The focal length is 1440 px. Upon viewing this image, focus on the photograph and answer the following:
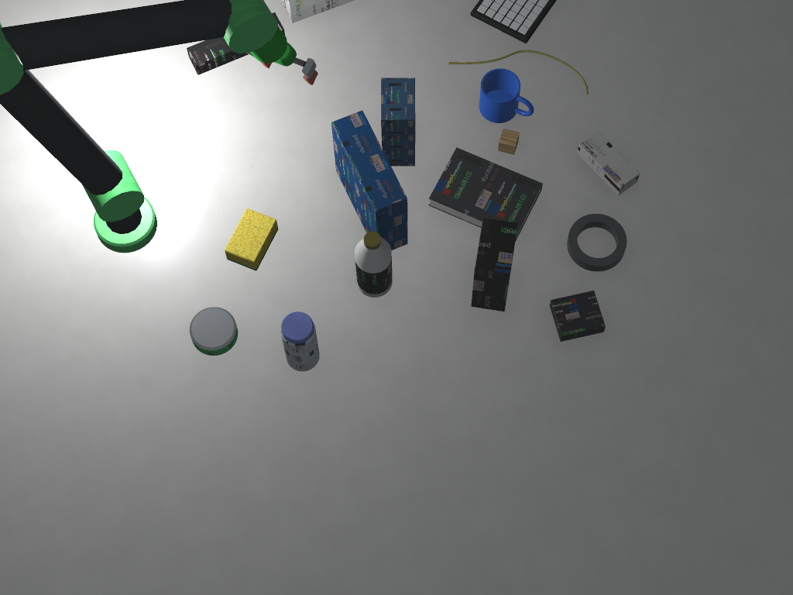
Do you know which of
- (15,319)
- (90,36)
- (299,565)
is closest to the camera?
(90,36)

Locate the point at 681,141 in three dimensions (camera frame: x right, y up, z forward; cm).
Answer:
(55.2, 30.2, 279.7)

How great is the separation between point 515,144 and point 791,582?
0.947 m

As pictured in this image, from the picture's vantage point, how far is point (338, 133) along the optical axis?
260.0 centimetres

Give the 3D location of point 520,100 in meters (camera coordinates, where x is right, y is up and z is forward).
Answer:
(0.236, 0.377, 2.761)

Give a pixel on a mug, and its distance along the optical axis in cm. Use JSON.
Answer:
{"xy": [502, 96], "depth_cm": 283.7}

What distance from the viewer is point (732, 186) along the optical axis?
2.756 metres

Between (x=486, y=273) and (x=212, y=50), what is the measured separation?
761 mm

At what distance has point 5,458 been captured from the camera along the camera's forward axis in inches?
100.45

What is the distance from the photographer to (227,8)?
2.285 meters

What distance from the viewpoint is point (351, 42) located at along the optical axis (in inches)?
114.03

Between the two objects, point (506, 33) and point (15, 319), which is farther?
point (506, 33)

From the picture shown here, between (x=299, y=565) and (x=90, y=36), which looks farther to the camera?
(x=299, y=565)

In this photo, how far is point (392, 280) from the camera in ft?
8.766

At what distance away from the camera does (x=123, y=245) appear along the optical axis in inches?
105.59

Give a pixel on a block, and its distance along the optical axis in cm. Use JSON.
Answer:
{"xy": [508, 141], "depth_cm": 276.4}

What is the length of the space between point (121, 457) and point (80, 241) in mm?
440

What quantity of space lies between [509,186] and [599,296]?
0.270 metres

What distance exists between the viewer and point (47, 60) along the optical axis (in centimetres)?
214.3
